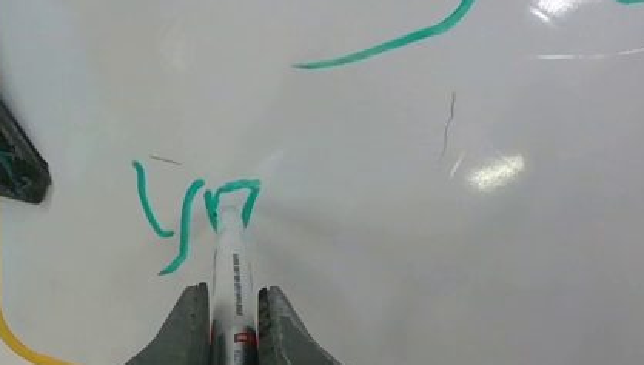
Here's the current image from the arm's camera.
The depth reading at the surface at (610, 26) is 19.5 centimeters.
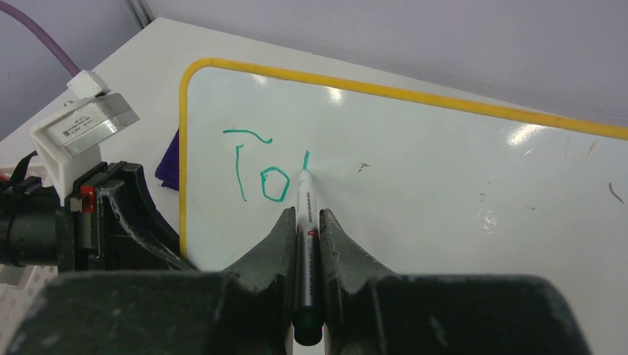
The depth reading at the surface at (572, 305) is 18.6 centimeters.
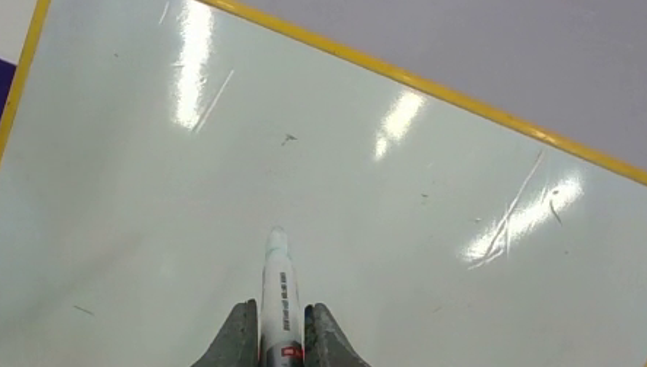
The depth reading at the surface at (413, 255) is 30.7 centimeters.
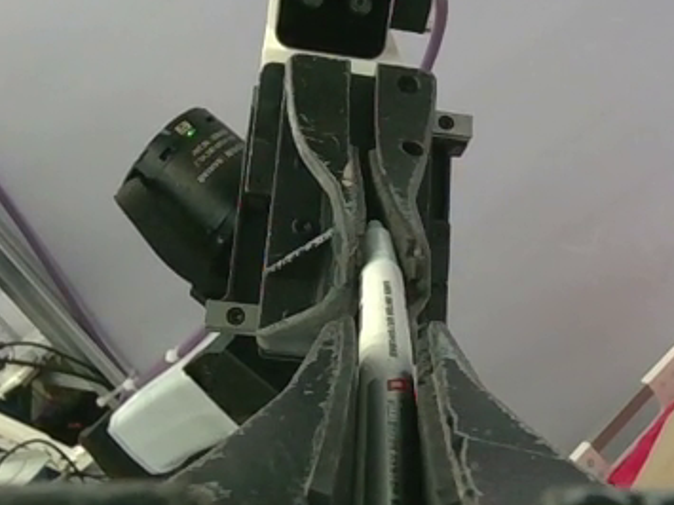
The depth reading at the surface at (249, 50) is 72.9 centimeters.
